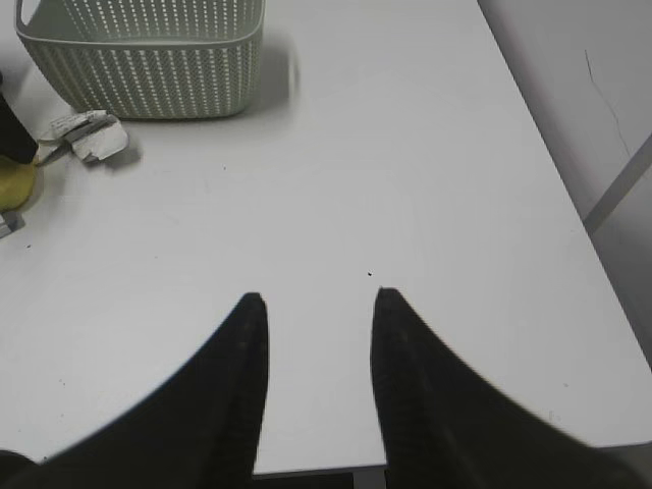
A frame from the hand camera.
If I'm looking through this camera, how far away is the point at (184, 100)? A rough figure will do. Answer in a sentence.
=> Looking through the camera, the point at (184, 100) is about 46 centimetres away.
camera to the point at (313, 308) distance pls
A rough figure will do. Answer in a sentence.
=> The distance between the lens and the point at (313, 308) is 38 centimetres.
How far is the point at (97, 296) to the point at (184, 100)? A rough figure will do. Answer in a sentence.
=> The point at (97, 296) and the point at (184, 100) sit about 19 centimetres from each other.
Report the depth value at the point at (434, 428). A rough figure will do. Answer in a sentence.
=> The point at (434, 428) lies at roughly 7 centimetres from the camera.
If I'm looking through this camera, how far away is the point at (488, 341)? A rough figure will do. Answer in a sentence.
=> The estimated depth of the point at (488, 341) from the camera is 37 centimetres.
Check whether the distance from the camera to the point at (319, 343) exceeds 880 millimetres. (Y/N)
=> N
